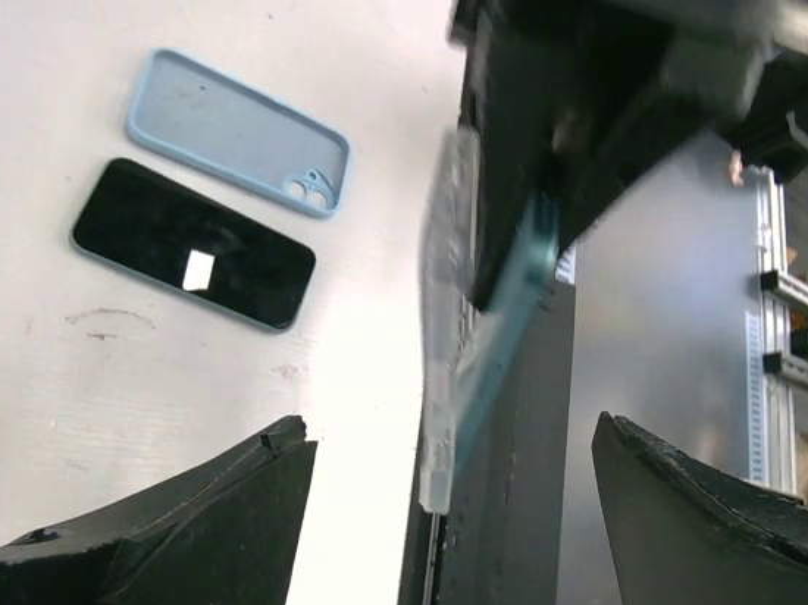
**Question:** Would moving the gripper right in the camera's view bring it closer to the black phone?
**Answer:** no

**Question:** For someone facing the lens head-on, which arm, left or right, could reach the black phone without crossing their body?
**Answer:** right

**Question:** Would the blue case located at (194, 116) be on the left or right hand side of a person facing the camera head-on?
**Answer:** right

